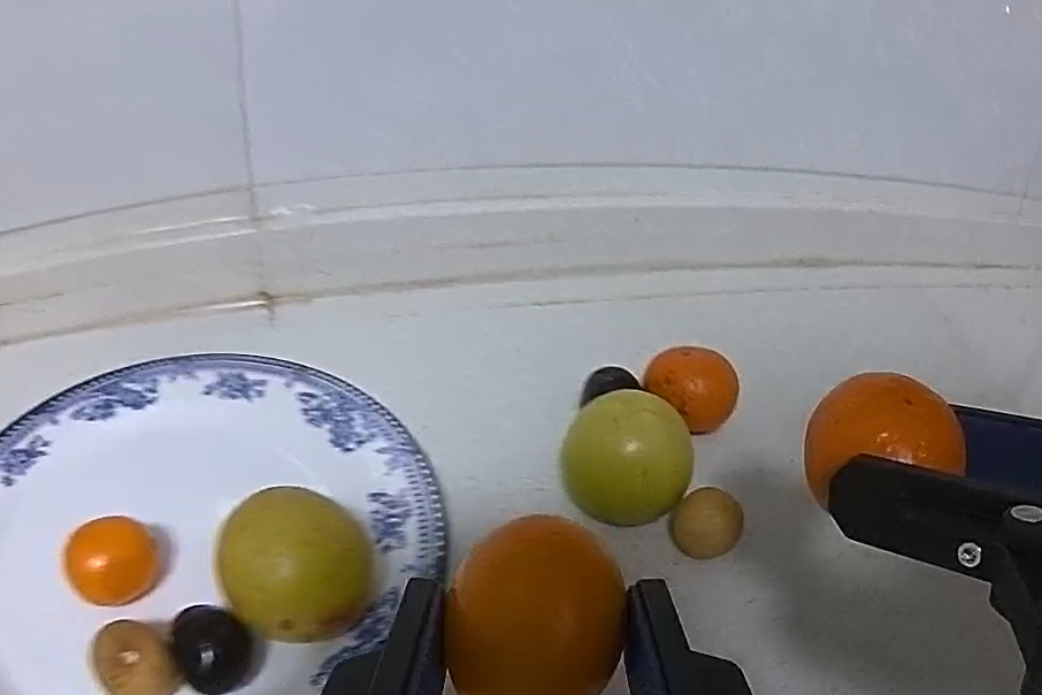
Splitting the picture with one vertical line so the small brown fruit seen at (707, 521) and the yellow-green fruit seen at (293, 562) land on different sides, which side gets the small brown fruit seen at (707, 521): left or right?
right

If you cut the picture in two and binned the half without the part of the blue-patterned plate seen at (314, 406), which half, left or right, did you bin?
right

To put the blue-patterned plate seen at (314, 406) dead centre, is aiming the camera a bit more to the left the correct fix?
yes

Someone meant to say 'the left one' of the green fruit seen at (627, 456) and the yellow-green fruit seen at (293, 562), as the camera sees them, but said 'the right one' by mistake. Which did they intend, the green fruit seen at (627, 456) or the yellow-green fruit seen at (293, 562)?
the yellow-green fruit

